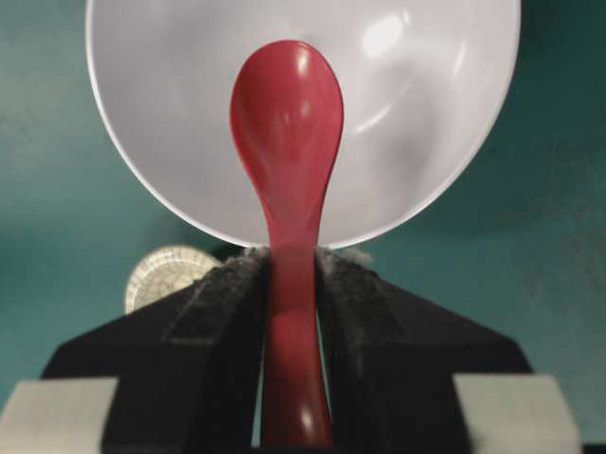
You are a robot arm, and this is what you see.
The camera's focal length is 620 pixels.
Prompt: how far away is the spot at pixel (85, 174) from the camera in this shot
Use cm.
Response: 31.2

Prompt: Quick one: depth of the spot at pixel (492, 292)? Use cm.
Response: 27.7

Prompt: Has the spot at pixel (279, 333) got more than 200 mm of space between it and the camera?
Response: no

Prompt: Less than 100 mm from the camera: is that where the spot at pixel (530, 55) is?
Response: no

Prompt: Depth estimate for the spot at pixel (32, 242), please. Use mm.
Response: 329

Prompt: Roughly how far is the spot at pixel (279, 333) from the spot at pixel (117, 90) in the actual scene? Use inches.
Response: 4.9

